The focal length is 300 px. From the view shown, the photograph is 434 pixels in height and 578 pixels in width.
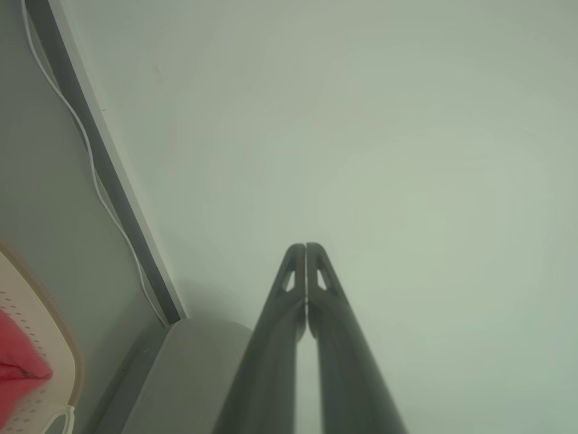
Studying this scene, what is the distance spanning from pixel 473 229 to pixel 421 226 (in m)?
0.128

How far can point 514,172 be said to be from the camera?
60.1cm

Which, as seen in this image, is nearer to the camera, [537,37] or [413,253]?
[537,37]

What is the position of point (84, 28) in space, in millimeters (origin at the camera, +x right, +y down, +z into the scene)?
(-385, -356, 571)

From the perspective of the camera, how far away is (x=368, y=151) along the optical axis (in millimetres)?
621

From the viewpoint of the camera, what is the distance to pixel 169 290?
0.876 m

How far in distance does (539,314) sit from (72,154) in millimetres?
1269

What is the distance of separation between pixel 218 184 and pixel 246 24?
1.074ft

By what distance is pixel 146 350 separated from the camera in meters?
0.724

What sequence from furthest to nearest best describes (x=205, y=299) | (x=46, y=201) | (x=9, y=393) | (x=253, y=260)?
1. (x=205, y=299)
2. (x=253, y=260)
3. (x=46, y=201)
4. (x=9, y=393)

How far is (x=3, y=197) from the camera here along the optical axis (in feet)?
1.622

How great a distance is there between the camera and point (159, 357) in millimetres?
679

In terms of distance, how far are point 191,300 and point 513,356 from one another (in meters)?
1.057

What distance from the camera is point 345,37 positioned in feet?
1.732

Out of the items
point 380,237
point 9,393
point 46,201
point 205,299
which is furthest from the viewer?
point 205,299

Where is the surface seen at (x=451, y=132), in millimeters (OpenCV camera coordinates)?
(332, -174, 580)

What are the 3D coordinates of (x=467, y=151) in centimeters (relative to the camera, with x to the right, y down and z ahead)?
(37.7, -13.9, 59.3)

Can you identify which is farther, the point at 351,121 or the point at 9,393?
the point at 351,121

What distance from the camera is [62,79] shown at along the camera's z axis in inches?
23.94

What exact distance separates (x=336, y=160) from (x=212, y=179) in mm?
288

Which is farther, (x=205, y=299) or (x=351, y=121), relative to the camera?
(x=205, y=299)

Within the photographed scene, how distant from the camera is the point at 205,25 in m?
0.547

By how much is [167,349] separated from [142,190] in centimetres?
38.4
